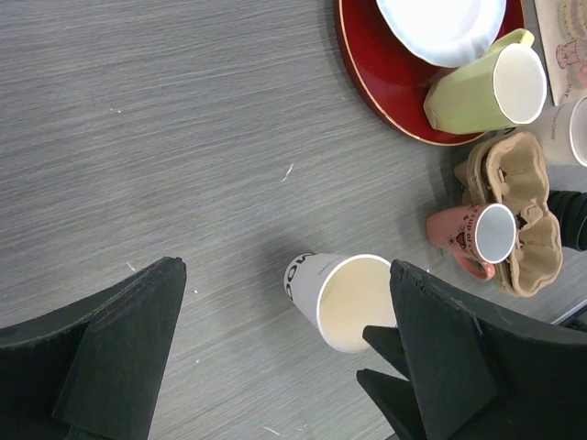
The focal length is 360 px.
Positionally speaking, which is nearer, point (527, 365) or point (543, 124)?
point (527, 365)

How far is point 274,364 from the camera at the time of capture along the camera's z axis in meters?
0.40

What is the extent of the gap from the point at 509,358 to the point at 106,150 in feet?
1.14

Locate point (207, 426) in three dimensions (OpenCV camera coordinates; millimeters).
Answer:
(-91, 216, 377)

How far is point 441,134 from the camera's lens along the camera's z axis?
465 millimetres

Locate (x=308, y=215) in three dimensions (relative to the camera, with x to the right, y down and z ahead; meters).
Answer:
(0.016, -0.007, 0.412)

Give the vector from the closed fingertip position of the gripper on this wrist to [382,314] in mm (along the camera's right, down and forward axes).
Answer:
(83, 66, 177)

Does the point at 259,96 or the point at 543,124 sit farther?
the point at 543,124

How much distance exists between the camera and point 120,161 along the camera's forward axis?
0.33 metres

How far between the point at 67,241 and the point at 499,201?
0.47 metres

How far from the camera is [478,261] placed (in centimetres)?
42.5

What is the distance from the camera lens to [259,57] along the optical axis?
0.38 m

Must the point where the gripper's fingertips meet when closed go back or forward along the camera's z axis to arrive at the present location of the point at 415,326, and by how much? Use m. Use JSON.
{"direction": "back", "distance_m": 0.031}

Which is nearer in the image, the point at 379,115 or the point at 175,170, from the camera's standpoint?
the point at 175,170

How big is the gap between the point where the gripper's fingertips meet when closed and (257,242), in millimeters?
242

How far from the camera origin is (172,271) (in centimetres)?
13.4

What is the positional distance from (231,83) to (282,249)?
0.602 feet

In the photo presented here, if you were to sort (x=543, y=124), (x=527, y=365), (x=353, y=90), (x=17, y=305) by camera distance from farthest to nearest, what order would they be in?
(x=543, y=124), (x=353, y=90), (x=17, y=305), (x=527, y=365)

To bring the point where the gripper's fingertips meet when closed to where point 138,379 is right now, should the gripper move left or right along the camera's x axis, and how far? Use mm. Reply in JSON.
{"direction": "left", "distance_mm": 42}

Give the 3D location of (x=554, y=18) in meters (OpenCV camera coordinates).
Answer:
(0.388, -0.304, 0.533)

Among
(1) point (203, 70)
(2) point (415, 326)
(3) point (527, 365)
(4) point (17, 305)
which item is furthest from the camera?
(1) point (203, 70)

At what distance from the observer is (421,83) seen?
0.46 metres

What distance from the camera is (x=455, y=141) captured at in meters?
0.46

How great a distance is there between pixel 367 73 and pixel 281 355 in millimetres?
343

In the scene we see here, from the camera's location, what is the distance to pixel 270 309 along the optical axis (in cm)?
39.9

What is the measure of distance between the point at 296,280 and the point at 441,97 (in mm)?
277

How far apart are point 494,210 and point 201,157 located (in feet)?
1.11
